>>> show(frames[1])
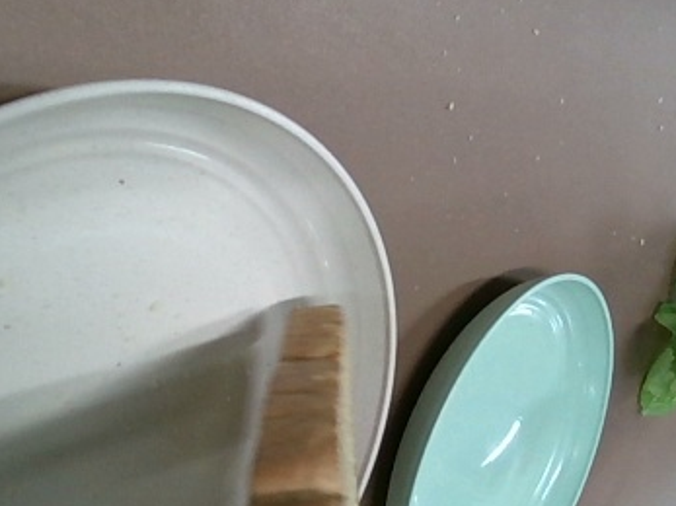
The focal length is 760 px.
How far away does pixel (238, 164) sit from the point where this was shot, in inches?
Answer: about 8.7 in
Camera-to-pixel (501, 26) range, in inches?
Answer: about 12.6 in
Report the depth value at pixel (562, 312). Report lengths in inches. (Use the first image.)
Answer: about 15.8 in
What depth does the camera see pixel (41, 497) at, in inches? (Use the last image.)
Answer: about 7.9 in
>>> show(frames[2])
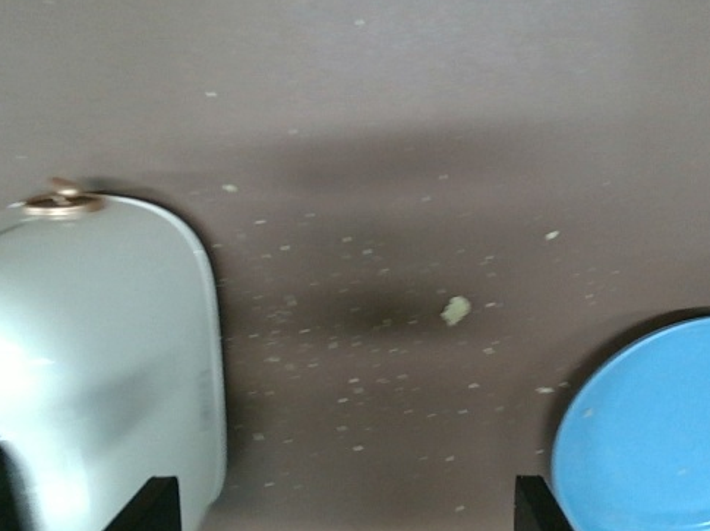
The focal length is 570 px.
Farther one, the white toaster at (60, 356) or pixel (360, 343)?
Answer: pixel (360, 343)
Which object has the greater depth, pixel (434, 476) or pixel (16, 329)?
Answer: pixel (434, 476)
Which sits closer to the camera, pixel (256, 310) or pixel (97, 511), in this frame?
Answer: pixel (97, 511)
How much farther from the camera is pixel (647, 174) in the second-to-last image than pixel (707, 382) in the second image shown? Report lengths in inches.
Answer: 4.9 in
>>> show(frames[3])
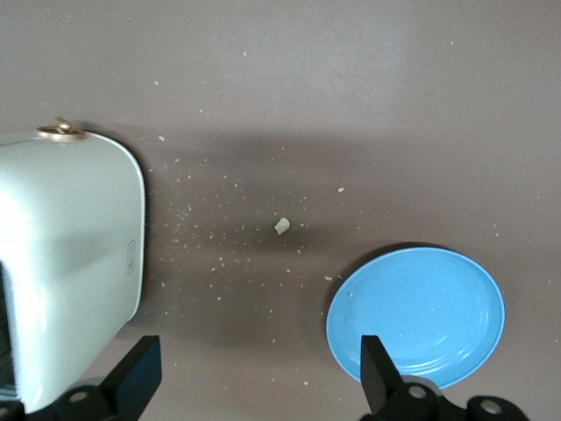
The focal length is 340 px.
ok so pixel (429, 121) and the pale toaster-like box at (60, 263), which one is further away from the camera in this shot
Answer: pixel (429, 121)
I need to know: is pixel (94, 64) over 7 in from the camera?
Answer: yes
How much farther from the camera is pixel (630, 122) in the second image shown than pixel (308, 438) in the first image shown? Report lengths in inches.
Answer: 5.9 in
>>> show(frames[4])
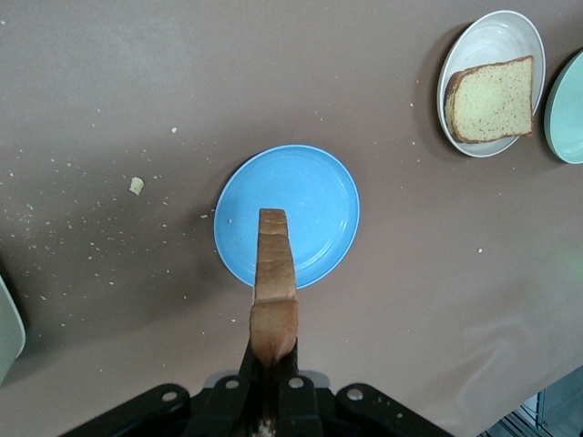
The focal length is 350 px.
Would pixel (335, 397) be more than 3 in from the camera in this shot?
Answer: yes
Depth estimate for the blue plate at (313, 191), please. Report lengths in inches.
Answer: about 18.5 in
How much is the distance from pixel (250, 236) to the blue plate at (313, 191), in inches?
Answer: about 4.0 in
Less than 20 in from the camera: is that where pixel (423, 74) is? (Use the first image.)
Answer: yes
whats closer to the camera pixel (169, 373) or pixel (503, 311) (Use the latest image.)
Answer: pixel (169, 373)
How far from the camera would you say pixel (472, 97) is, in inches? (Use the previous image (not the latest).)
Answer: about 12.8 in
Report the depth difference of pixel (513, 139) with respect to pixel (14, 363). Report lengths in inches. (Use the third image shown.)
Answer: about 3.1 in
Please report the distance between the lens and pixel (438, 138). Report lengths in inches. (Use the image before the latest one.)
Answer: about 13.4 in
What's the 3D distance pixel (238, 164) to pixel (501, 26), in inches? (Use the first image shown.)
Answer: about 6.2 in
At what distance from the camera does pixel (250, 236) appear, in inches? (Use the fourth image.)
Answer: about 18.0 in
